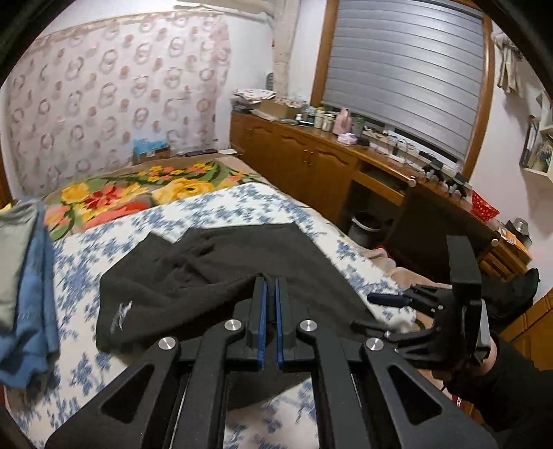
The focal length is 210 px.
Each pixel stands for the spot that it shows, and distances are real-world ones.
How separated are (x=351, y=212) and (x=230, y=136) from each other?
1530 mm

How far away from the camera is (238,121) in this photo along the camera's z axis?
77.58 inches

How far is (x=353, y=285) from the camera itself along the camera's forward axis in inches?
12.29

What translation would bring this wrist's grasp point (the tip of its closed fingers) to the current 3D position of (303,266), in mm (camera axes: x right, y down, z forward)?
(50, 17, 193)

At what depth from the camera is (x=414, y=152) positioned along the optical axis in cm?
118.1

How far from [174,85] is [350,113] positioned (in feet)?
5.089

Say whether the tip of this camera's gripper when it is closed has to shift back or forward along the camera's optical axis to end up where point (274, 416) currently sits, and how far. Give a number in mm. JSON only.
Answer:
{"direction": "forward", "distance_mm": 25}

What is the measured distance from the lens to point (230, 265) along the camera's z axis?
0.296 meters

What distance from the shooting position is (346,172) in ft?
4.245

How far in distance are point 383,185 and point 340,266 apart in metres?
1.007

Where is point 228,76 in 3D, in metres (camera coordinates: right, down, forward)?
(-0.437, -1.583, 1.712)

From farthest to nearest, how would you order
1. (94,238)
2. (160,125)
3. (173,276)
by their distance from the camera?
(160,125) → (94,238) → (173,276)

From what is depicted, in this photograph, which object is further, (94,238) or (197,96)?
(197,96)

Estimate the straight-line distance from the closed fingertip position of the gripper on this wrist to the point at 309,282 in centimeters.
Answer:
18.3

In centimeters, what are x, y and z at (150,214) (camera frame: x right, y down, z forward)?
(-23.5, -3.5, 36.9)

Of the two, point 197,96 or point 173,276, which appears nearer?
point 173,276

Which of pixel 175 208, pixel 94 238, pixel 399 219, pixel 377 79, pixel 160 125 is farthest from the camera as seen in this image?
pixel 160 125

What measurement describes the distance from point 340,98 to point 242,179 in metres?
1.203

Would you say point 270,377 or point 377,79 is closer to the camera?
point 270,377

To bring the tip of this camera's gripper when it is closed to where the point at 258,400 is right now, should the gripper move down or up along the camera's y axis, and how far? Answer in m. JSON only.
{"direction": "down", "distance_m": 0.135}

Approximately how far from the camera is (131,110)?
1347mm

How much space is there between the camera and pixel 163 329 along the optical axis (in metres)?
0.172

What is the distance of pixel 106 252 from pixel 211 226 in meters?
0.195

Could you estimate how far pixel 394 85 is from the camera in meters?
1.112

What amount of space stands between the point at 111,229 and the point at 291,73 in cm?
216.7

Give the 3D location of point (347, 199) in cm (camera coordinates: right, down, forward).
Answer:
(51.8, -22.4, 137.8)

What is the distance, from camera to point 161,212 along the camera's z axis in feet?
1.245
